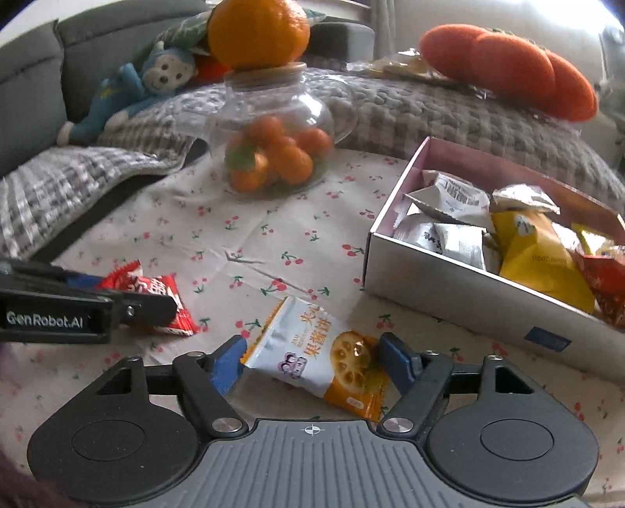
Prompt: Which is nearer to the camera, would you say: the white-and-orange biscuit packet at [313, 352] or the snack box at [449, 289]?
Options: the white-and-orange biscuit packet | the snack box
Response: the white-and-orange biscuit packet

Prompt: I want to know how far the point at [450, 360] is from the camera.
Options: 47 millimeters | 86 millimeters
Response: 86 millimeters

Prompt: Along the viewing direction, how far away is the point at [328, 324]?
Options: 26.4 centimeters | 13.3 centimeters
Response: 13.3 centimeters

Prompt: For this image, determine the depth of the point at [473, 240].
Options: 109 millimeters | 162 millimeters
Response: 162 millimeters

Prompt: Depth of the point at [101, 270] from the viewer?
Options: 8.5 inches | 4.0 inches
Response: 8.5 inches

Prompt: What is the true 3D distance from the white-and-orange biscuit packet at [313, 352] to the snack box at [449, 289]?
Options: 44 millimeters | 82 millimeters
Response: 82 millimeters

